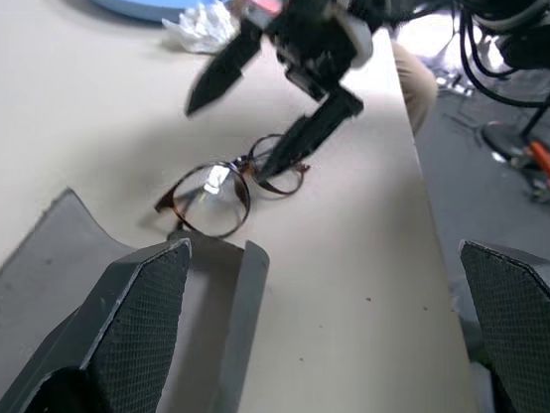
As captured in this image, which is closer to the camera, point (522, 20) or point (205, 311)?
point (205, 311)

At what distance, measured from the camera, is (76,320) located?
0.210 ft

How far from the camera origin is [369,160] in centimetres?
34.6

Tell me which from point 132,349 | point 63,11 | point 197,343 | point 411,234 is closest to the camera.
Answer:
point 132,349

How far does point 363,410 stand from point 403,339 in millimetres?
52

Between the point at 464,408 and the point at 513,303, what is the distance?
15.6cm

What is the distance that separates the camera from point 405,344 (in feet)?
0.71

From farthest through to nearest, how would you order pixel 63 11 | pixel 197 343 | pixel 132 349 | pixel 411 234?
pixel 63 11, pixel 411 234, pixel 197 343, pixel 132 349

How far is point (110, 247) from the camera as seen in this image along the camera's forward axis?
226mm

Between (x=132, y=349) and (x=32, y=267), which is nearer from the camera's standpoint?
(x=132, y=349)

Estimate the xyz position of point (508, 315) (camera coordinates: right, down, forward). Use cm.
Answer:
(4.9, 2.3, 7.8)

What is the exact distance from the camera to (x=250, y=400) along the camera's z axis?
6.99 inches

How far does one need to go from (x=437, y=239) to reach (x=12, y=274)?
270 millimetres

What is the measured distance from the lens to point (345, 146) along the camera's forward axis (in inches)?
13.94

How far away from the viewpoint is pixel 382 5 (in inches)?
9.46

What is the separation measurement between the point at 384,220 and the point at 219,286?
5.41 inches

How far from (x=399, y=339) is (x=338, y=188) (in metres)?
0.13

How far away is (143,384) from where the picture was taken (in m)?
0.07

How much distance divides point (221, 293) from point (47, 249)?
9.8cm

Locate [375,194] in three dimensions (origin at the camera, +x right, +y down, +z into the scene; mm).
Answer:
(81, -10, 312)

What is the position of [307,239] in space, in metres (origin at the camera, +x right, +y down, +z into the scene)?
(0.022, 0.022, 0.262)

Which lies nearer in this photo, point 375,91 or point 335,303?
point 335,303

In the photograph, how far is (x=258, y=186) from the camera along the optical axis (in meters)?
0.29
